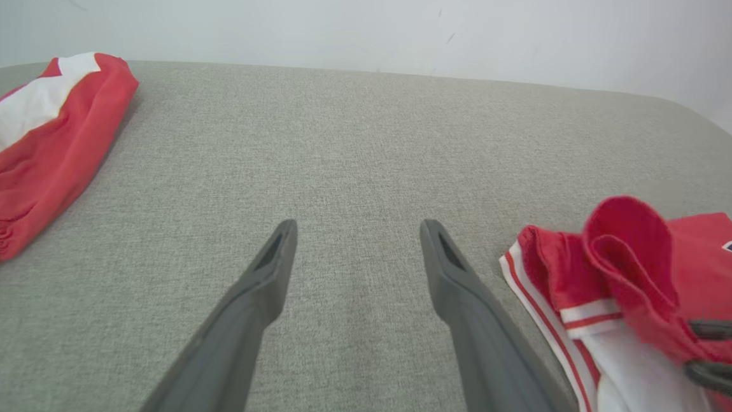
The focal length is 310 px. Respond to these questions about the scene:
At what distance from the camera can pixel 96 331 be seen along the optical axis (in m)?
0.136

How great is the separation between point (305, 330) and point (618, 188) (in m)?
0.280

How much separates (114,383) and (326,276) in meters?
0.103

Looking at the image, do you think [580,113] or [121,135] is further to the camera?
[580,113]

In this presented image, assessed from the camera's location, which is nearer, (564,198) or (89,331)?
(89,331)

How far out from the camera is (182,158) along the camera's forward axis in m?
0.211

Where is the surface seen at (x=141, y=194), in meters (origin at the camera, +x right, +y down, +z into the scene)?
(-0.139, -0.007, 0.186)

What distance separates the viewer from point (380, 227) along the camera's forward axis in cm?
19.6

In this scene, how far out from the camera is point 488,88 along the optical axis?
384mm

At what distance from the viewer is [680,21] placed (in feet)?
1.918

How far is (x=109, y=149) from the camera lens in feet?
0.678

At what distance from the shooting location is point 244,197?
0.641 ft

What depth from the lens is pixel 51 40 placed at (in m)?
0.405

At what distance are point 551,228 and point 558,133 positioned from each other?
0.479 feet

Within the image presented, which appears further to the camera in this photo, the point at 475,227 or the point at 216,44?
the point at 216,44

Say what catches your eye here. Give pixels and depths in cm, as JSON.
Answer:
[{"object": "jersey", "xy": [636, 262], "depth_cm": 14.3}]

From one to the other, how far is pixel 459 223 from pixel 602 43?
63.8 centimetres

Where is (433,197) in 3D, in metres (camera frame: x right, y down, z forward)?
(0.047, -0.006, 0.220)
